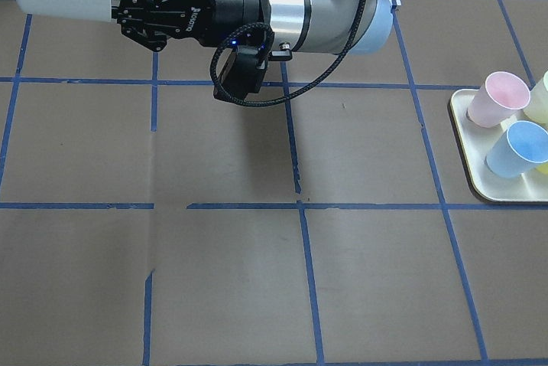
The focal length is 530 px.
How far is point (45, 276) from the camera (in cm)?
79.1
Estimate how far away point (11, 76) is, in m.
0.96
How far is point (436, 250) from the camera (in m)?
0.84
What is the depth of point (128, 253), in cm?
81.3
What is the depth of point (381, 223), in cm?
85.9
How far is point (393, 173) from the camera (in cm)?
90.3
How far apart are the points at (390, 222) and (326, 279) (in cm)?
14.9
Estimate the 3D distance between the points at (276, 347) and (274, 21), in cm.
46.8
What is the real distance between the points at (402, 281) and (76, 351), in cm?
49.1
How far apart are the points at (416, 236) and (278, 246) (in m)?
0.22
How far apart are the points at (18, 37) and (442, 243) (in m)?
0.82
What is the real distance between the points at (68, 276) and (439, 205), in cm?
60.1
